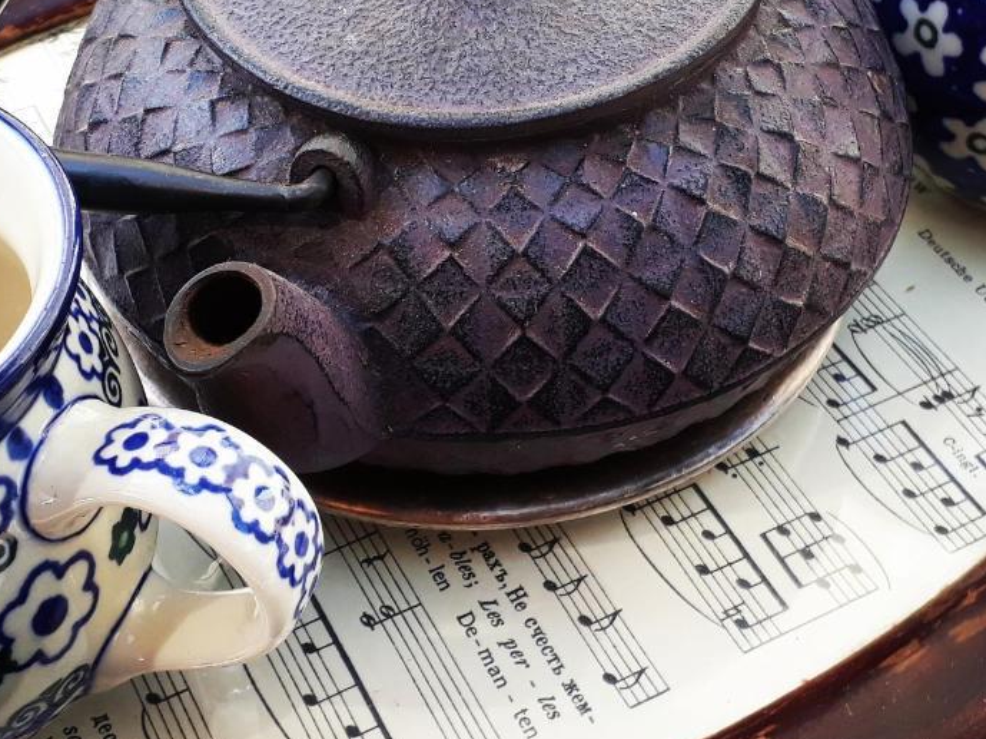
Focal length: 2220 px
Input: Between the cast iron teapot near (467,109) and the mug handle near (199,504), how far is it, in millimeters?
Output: ~77 mm
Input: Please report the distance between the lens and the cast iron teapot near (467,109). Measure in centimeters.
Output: ~34.7 cm
